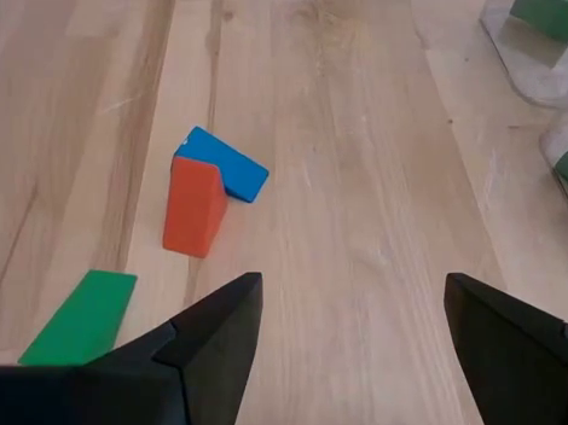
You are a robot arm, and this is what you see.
Would you say the claw sits to the left of the blue block at (202, 149)? (Y/N)
Answer: N
jaws right of the red wedge block at (197, 203)? (Y/N)
Answer: Y
Judging by the photo, is the blue block at (202, 149) more to the left or more to the right than the green block at (564, 25)?
Answer: Left
Is 20 cm forward too far, in the sense that the gripper's fingertips would go past the red wedge block at (197, 203)? (Y/N)
Answer: Y
If the green block at (564, 25) were pushed to the red wedge block at (197, 203), would it move closer to the viewer or farther from the viewer?
Answer: Closer
In the image, does the blue block at (202, 149) appear up or down from the green block at (564, 25)?
Answer: Down
